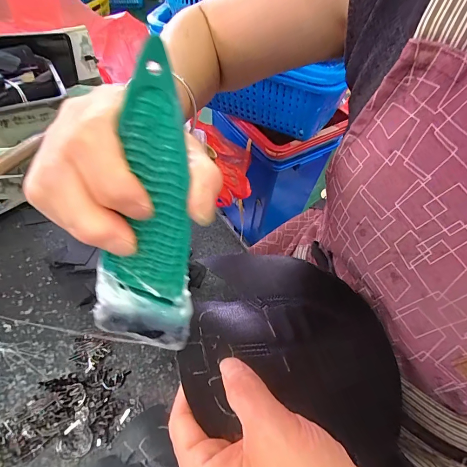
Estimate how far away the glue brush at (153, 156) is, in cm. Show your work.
Opposite edges: (159, 35), (131, 336)
Real size across the view ≈ 13.4 cm
Apparent size = √((159 - 131)² + (336 - 35)²) = 302 px
Focal length ≈ 330 px
Depth = focal length · real size / apparent size = 330 · 13.4 / 302 = 14.6 cm
